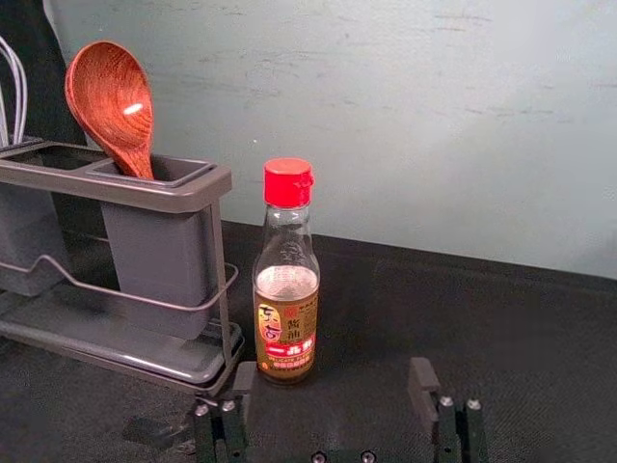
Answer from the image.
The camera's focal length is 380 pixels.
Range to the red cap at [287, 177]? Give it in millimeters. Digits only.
227
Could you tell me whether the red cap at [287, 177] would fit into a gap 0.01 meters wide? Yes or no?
No.
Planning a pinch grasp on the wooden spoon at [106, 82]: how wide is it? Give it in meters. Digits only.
0.053
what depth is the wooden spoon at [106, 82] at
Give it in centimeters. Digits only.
24.1
